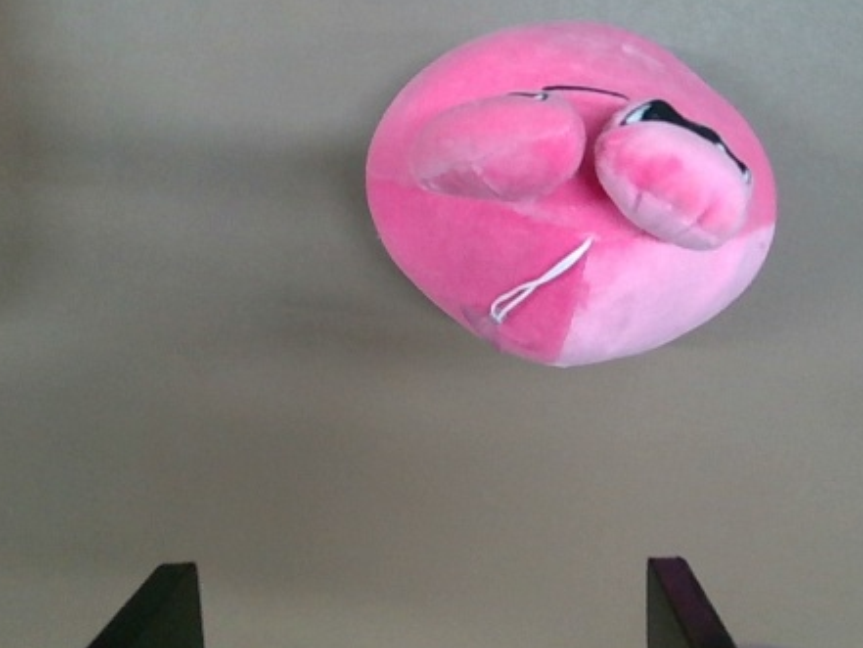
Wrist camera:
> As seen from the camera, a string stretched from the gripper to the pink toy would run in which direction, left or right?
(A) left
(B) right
B
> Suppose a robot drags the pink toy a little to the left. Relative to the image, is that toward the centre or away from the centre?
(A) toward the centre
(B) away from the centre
A
